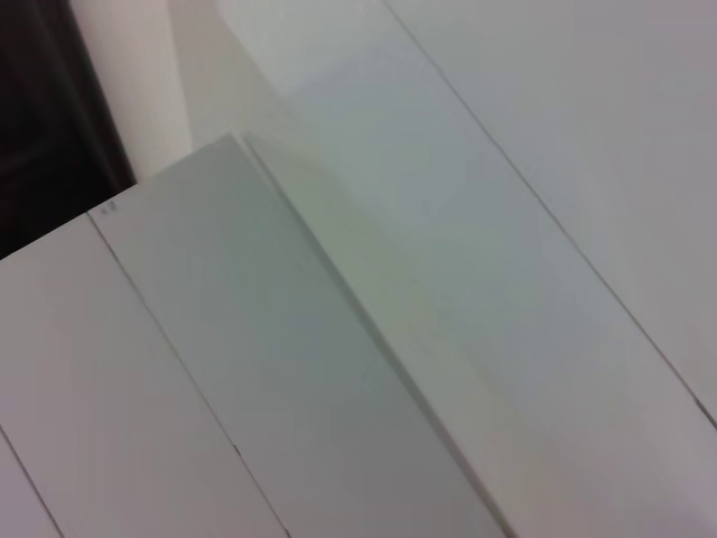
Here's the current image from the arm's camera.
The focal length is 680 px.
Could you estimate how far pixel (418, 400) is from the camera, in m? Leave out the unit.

1.42

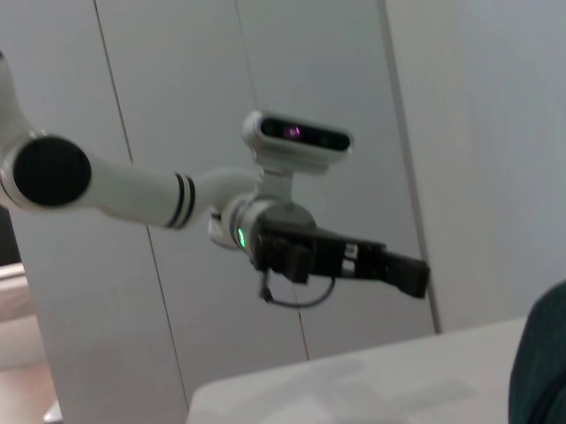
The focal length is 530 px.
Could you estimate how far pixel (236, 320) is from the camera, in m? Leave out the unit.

1.53

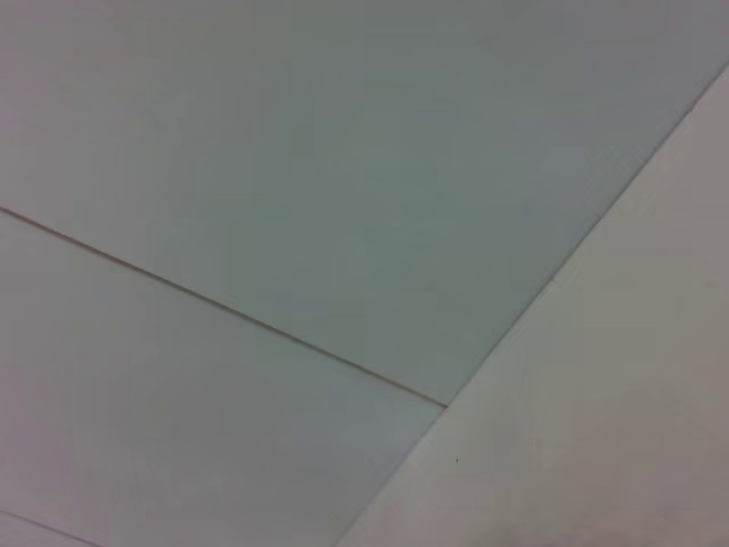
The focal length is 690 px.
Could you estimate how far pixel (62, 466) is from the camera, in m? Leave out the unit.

0.65

